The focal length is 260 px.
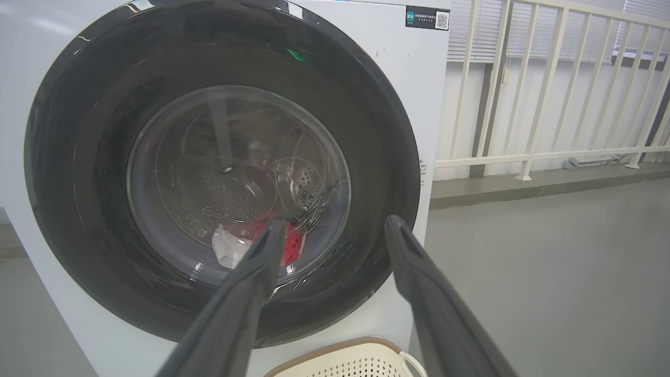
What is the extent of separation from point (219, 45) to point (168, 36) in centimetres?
4.7

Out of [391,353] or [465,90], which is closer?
[391,353]

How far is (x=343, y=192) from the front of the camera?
15.84 inches

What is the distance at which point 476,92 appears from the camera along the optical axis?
54.27 inches

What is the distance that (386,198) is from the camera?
0.369m

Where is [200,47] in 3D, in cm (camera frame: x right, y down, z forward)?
(-13.9, -14.0, 26.3)

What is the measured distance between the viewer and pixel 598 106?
4.975 ft

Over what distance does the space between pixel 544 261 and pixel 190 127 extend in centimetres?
118.6

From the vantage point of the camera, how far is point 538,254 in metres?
0.962

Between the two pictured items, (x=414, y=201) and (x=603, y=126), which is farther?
(x=603, y=126)

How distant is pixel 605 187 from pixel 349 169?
76.90 inches

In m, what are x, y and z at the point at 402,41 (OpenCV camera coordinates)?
(0.090, -0.186, 0.337)

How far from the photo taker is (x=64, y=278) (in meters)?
0.327

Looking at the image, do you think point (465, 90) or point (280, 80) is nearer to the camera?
point (280, 80)

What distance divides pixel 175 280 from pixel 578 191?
1.970 meters

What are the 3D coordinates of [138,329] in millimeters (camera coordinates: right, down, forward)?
(-298, 224, 379)

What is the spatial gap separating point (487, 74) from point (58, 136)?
1.639 meters

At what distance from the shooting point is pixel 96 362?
382mm

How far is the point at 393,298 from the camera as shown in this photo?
0.490 meters

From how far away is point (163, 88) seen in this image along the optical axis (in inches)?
11.12

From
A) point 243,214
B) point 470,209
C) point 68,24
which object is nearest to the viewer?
point 68,24

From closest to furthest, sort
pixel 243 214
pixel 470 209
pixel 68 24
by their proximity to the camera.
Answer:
1. pixel 68 24
2. pixel 243 214
3. pixel 470 209

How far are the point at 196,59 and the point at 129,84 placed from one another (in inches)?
2.90
